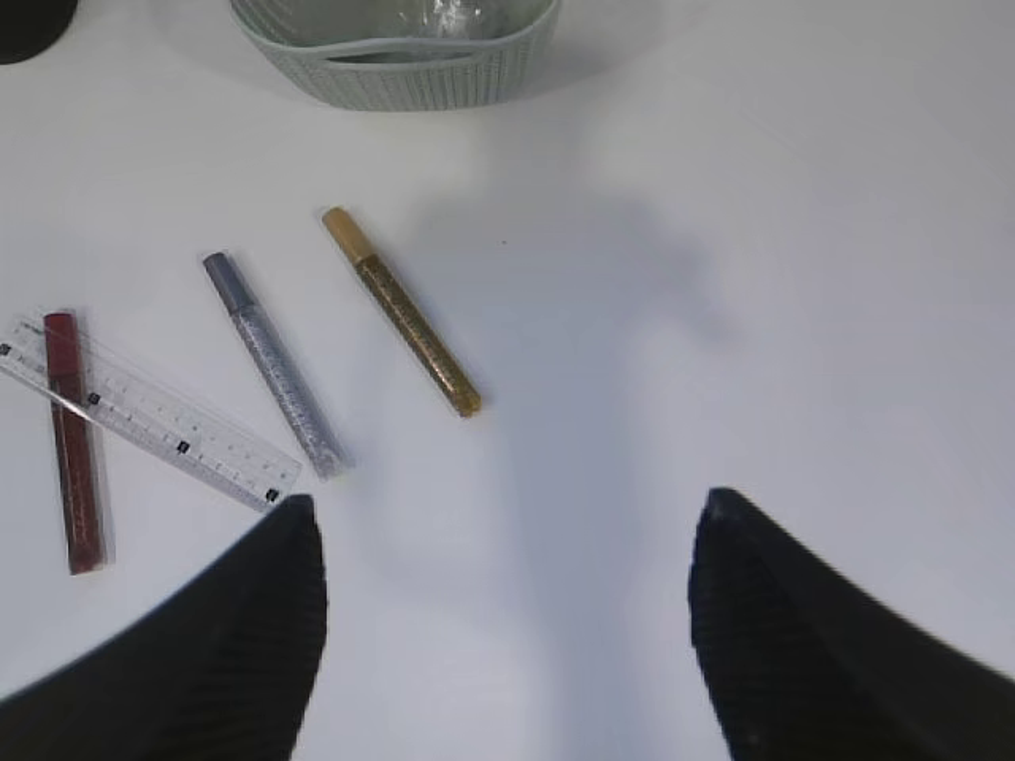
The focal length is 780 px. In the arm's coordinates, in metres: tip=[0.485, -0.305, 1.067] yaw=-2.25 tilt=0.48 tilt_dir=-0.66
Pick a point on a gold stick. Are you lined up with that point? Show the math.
Gold stick: pixel (449, 376)
Spot straight below the gripper: (498, 428)
Gap right in the picture: about -0.025 m
Gap up in the picture: about 0.026 m
Picture right, in the arm's axes = (cos(yaw), sin(yaw)) = (cos(-2.25), sin(-2.25)) = (-0.628, -0.778)
Picture up, in the arm's axes = (-sin(yaw), cos(yaw)) = (0.778, -0.628)
Move = gap right * picture right + gap up * picture up = -0.025 * (-0.628, -0.778) + 0.026 * (0.778, -0.628) = (0.036, 0.003) m
Goal = tip + move = (0.485, -0.305) + (0.036, 0.003) = (0.521, -0.302) m
Length of the move = sqrt(0.036^2 + 0.003^2) = 0.036 m
Lined up (within 0.02 m)? 0.036 >= 0.02, so no
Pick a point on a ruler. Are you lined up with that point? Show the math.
Ruler: pixel (187, 436)
Spot straight below the gripper: (498, 428)
Gap right in the picture: about -0.157 m
Gap up in the picture: about -0.003 m
Picture right, in the arm's axes = (cos(yaw), sin(yaw)) = (cos(-2.25), sin(-2.25)) = (-0.628, -0.778)
Picture up, in the arm's axes = (-sin(yaw), cos(yaw)) = (0.778, -0.628)
Move = gap right * picture right + gap up * picture up = -0.157 * (-0.628, -0.778) + (-0.003) * (0.778, -0.628) = (0.096, 0.124) m
Goal = tip + move = (0.485, -0.305) + (0.096, 0.124) = (0.581, -0.181) m
Length of the move = sqrt(0.096^2 + 0.124^2) = 0.157 m
Lined up (within 0.02 m)? 0.157 >= 0.02, so no
